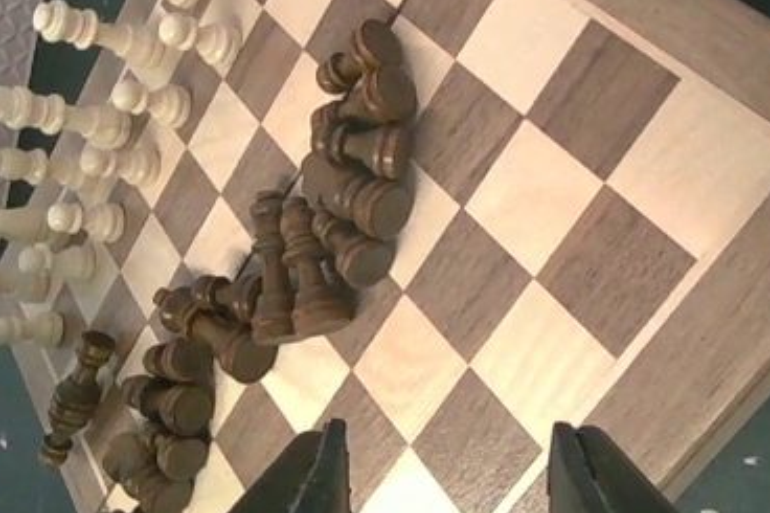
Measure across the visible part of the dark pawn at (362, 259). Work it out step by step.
True span ≈ 2.4 cm
Opposite edges: (318, 237), (387, 273)
Span in the image = sqrt((387 - 318)^2 + (273 - 237)^2) = 78 px
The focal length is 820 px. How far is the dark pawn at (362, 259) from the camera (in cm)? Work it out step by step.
Distance = focal length * true span / span in the image = 820 * 2.4 / 78 = 25.2 cm
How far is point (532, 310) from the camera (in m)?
0.209
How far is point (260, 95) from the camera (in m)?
0.285
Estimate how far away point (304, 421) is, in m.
0.254
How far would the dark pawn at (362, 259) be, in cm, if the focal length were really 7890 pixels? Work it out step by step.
Distance = focal length * true span / span in the image = 7890 * 2.4 / 78 = 242.8 cm
